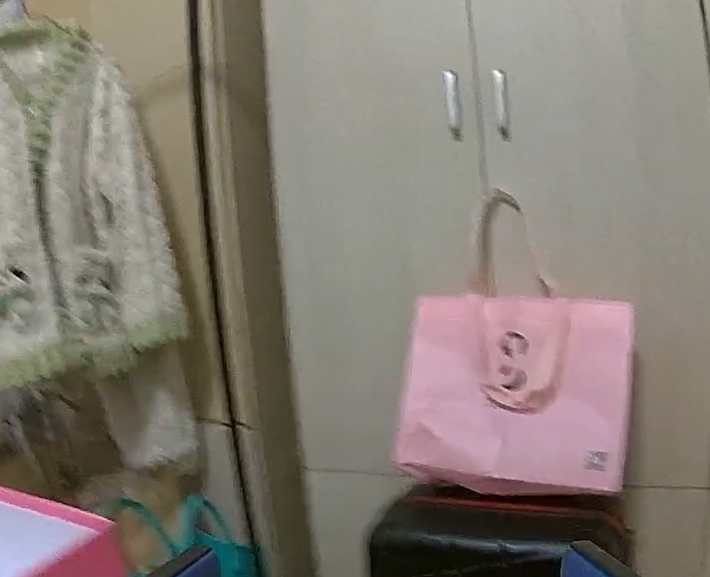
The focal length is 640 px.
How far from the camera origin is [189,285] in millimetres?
1295

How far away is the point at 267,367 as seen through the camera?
1324 mm

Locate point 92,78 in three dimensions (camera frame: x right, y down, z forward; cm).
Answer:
(-50.0, -42.1, 113.9)

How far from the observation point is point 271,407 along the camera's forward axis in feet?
4.379

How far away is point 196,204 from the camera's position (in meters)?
1.276

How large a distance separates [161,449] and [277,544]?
1.030ft

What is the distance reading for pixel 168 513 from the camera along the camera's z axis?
1212 millimetres

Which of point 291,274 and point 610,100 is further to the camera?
point 291,274

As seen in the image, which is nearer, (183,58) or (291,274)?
(291,274)

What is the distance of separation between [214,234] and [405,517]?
47.7cm

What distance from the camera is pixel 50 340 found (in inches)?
39.83

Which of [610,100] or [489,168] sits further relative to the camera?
[489,168]

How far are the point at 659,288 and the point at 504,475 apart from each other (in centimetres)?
35.5

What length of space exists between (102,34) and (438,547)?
128.6 cm

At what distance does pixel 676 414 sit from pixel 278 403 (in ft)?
2.664

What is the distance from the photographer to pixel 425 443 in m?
0.878

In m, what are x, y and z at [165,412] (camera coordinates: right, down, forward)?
(-0.395, 0.248, 1.293)

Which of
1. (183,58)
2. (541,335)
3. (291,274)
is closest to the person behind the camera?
(541,335)

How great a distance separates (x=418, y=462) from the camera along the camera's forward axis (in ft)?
2.865

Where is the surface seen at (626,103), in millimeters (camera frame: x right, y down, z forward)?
(383, -283, 861)

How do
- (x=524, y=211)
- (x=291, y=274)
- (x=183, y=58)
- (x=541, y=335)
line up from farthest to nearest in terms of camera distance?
(x=183, y=58)
(x=291, y=274)
(x=524, y=211)
(x=541, y=335)

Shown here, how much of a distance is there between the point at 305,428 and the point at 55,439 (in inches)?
30.90

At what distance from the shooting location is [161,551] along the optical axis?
115.9 centimetres
